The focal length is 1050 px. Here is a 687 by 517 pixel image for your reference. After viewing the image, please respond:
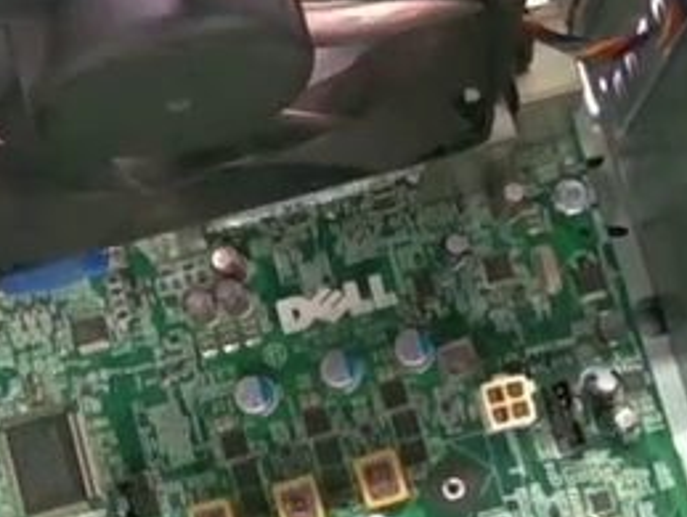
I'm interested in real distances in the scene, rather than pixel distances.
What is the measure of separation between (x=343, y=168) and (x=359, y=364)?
0.191ft

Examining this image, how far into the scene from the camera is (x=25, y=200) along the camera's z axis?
0.17 m

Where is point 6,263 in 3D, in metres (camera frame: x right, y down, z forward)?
(-0.056, 0.001, 0.181)

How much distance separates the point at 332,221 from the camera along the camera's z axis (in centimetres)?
24.2

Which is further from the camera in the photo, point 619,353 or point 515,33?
point 619,353

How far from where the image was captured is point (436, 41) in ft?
0.55

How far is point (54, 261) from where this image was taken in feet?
0.61

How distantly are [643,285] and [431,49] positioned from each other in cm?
10.2

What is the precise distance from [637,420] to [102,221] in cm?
12.1

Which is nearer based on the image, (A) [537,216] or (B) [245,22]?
(B) [245,22]

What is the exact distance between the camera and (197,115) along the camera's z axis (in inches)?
5.86

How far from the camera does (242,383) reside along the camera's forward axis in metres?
0.23

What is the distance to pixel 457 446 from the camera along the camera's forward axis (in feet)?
0.75

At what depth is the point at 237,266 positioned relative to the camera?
231 millimetres

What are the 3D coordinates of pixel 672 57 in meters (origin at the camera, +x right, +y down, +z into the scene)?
(0.061, -0.037, 0.196)

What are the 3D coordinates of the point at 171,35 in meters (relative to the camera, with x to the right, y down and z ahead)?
(-0.020, -0.026, 0.129)

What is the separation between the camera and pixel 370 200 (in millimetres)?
242

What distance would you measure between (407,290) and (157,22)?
120 millimetres

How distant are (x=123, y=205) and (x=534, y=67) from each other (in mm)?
88

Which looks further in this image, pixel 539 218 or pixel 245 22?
pixel 539 218

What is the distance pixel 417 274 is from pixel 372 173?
53 millimetres
